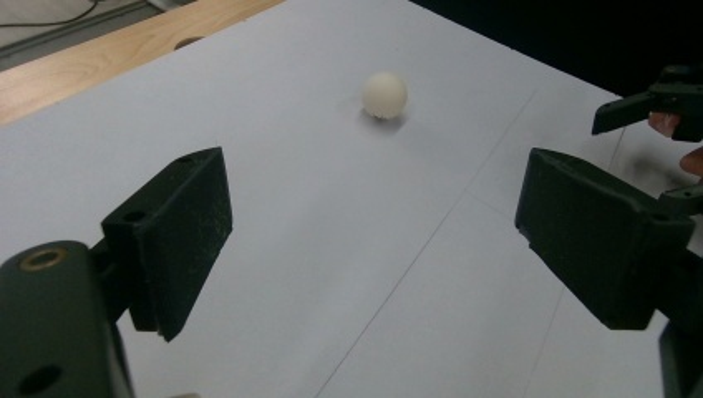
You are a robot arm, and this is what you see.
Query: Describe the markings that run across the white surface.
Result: Thin, straight dark lines run across it.
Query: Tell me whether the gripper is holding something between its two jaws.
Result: No, the space between the jaws is empty.
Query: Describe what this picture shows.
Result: A small, round, off-white object sits on a white surface between two dark gripper fingers, with part of another dark device and some fingertips at the right edge.
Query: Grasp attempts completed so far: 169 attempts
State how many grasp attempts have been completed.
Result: 169 attempts
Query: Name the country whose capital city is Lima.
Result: Lima is the capital of Peru.
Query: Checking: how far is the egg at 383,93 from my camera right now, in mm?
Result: 298 millimetres.
